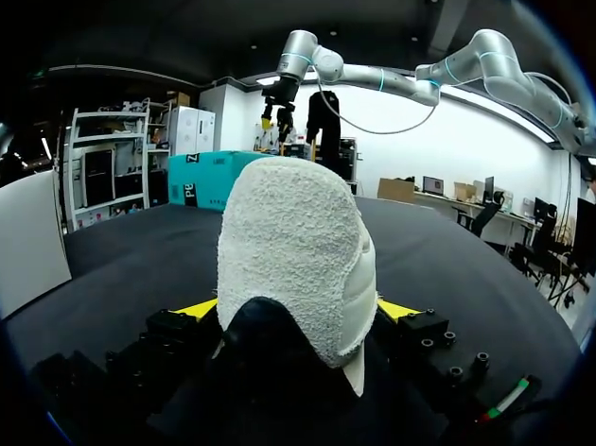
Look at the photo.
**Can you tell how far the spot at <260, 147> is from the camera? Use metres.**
About 3.6 metres

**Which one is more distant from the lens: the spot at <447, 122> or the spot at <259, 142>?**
The spot at <259, 142>

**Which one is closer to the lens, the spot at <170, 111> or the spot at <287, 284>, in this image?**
The spot at <287, 284>

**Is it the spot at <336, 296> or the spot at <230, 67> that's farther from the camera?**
The spot at <230, 67>

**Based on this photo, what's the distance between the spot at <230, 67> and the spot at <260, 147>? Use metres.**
About 1.8 metres

